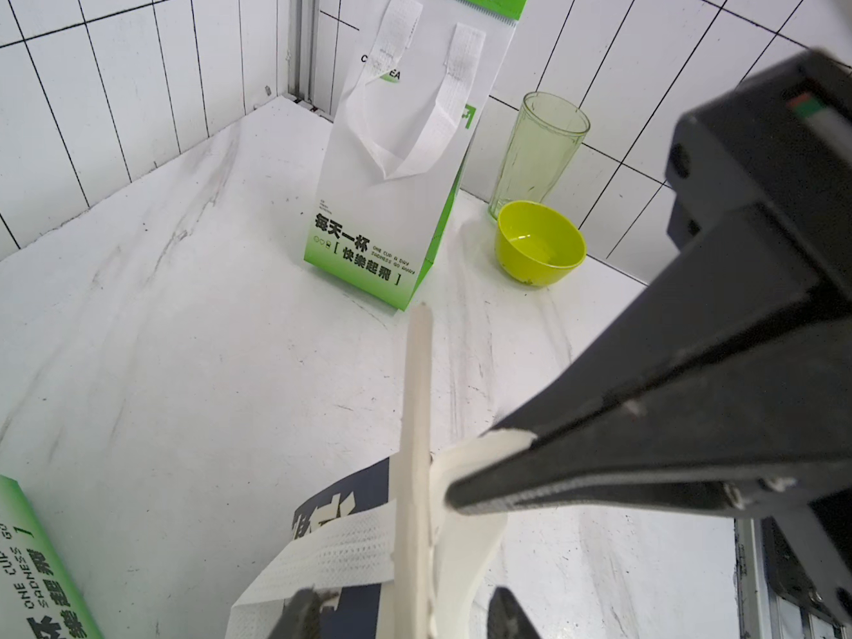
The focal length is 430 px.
Depth to the white handle, please.
=> approximately 34.3 centimeters
In this wrist-cam shot, should you move up or down to point straight at the white handle?
=> up
distance left right from fingers to the white handle?
=> right 0.5 centimeters
